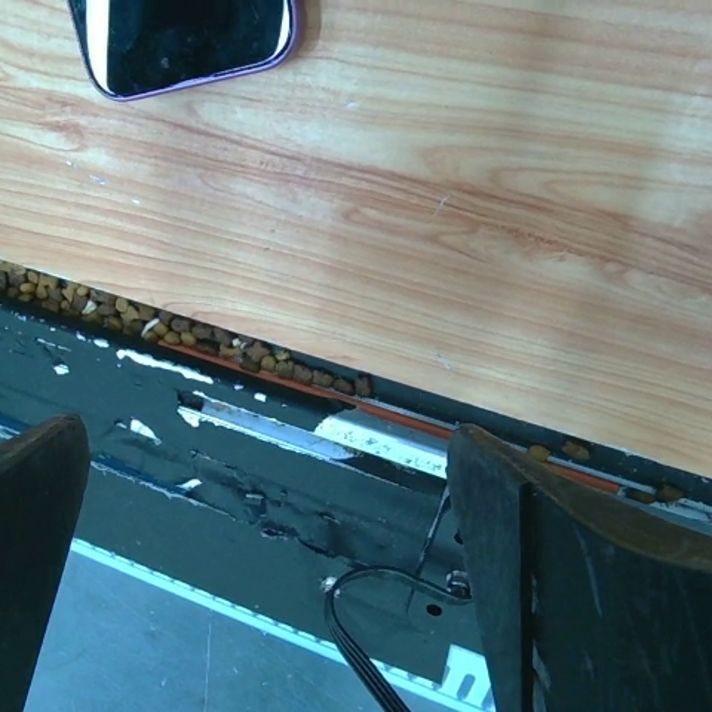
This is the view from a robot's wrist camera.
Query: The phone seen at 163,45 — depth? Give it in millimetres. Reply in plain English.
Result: The phone seen at 163,45 sits 185 millimeters from the camera.
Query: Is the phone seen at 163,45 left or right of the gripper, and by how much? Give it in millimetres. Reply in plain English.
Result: The side offset from the fingertips to the phone seen at 163,45 works out to 31 millimeters left.
